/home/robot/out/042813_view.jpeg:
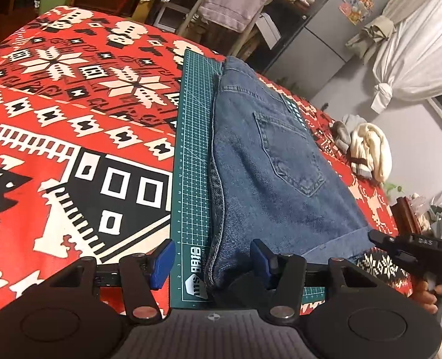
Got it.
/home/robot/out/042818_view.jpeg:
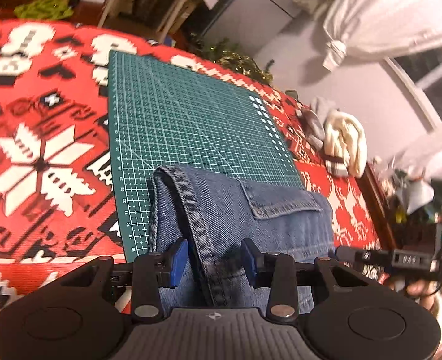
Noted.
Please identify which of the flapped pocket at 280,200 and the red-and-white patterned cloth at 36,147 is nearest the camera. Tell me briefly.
The red-and-white patterned cloth, by the look of it.
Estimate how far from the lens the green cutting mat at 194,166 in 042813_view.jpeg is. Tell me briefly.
It's about 25.3 centimeters away.
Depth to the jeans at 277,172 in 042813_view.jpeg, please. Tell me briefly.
Maybe 27.8 centimeters.
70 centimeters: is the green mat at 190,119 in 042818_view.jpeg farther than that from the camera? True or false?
False.
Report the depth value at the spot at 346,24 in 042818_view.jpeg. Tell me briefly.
I'd say 108.9 centimeters.
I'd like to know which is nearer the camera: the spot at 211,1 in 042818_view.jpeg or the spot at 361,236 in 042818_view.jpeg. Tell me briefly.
It looks like the spot at 361,236 in 042818_view.jpeg is nearer.
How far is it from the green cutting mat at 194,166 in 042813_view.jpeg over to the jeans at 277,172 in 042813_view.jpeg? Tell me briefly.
Looks like 10.1 centimeters.
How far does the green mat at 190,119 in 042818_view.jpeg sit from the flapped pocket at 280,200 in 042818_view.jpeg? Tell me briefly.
I get 14.5 centimeters.
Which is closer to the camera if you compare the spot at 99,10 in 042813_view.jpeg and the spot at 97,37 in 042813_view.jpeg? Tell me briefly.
The spot at 97,37 in 042813_view.jpeg, it seems.
